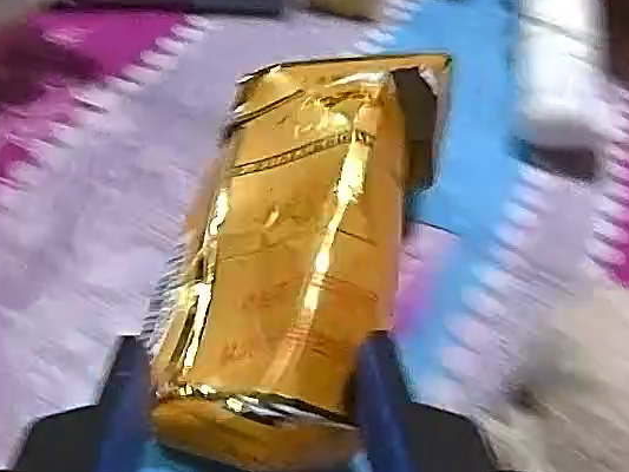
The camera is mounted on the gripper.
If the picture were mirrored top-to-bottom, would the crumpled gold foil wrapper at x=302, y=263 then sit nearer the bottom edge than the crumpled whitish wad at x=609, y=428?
yes
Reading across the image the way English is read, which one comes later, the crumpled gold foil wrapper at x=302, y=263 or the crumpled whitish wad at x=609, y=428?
the crumpled whitish wad
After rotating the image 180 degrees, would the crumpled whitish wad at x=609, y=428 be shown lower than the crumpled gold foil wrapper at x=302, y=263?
no
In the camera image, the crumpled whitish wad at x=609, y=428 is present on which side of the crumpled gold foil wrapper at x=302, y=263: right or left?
right
